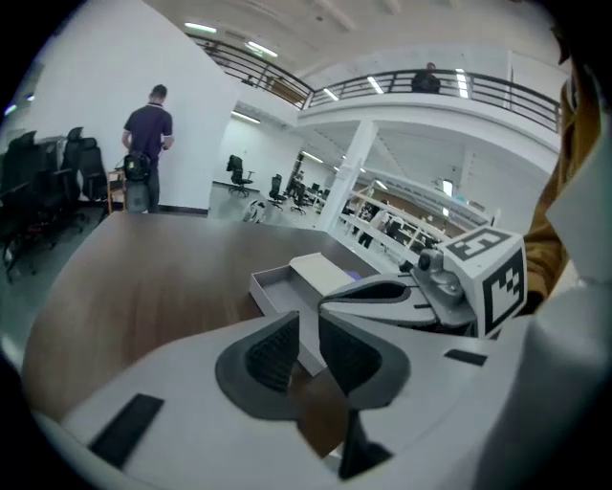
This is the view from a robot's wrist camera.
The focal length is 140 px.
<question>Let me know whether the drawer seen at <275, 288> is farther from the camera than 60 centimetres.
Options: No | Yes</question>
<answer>No</answer>
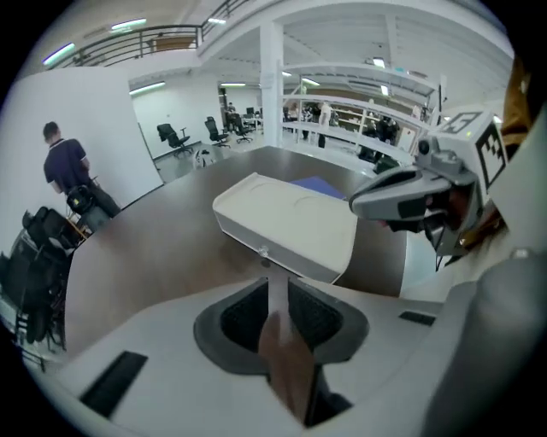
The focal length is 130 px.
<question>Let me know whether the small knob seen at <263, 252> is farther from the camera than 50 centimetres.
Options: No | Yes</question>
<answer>No</answer>
